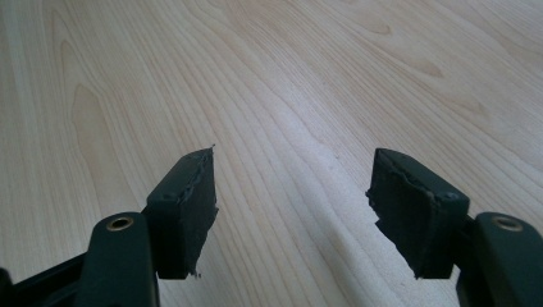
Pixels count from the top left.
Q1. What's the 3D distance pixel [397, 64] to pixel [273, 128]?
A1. 0.098 m

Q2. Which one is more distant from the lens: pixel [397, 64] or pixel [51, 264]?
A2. pixel [397, 64]

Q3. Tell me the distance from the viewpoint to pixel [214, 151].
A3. 0.178 m

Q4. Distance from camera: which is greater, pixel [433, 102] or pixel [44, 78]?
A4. pixel [44, 78]

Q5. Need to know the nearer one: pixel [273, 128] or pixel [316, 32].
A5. pixel [273, 128]

